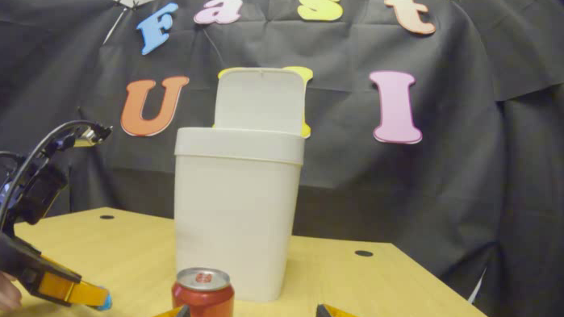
What's the distance from my viewpoint to the red pop can at column 204, row 313?
7.5 in
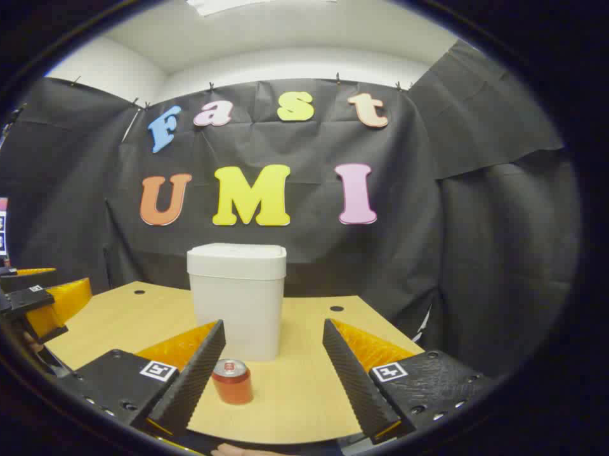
What's the distance from my viewpoint to the surface at column 132, row 114?
29.7 in
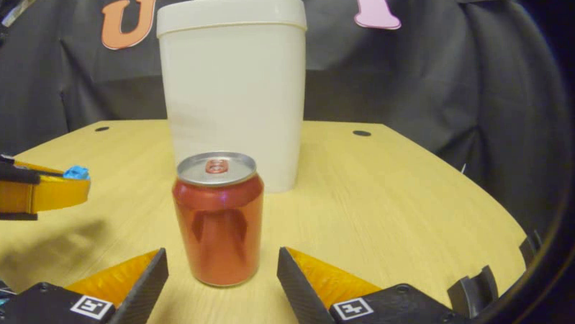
What's the distance from my viewpoint to the surface at column 214, row 99?
10.5 in
